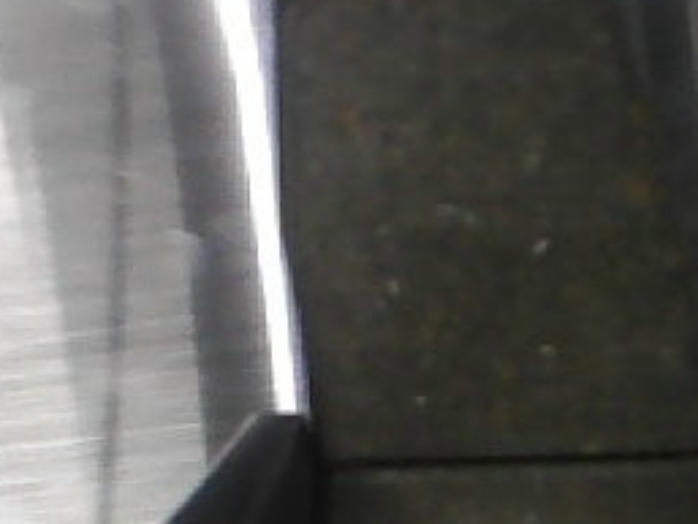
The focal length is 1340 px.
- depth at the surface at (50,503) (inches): 7.4
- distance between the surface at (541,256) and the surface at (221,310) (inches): 2.9
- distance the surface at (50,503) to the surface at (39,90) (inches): 2.2
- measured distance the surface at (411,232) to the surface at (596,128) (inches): 0.7
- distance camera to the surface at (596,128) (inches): 4.2
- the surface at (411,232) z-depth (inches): 4.3
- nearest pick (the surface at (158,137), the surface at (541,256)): surface at (541,256)
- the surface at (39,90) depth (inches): 7.3
